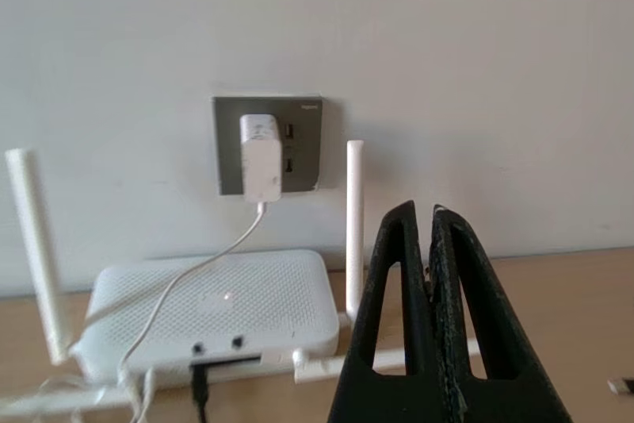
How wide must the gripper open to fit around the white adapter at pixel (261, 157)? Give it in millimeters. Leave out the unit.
34
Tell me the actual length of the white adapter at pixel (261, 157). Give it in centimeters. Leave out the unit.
7.5
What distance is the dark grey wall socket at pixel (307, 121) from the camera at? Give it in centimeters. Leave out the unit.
45.9
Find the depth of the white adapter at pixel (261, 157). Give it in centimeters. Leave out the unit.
42.6
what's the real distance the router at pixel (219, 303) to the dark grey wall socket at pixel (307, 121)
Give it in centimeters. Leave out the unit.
17.8
